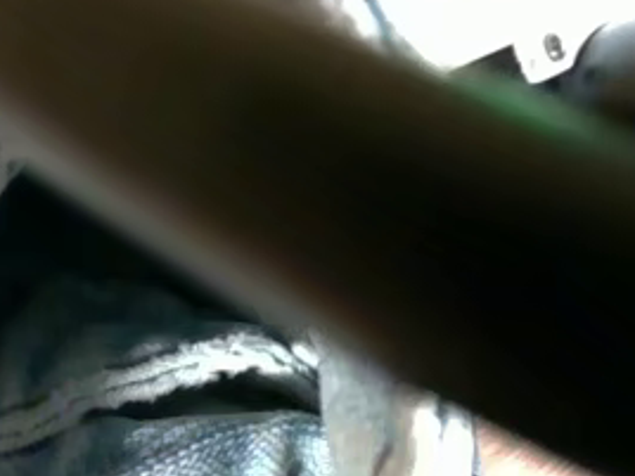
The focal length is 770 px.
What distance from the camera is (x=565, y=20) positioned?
0.16 meters

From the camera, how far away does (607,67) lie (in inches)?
5.66

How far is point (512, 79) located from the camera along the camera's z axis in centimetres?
15.7

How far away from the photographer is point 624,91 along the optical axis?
0.457 ft

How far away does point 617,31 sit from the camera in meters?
0.15

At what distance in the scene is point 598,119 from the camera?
14.6 centimetres
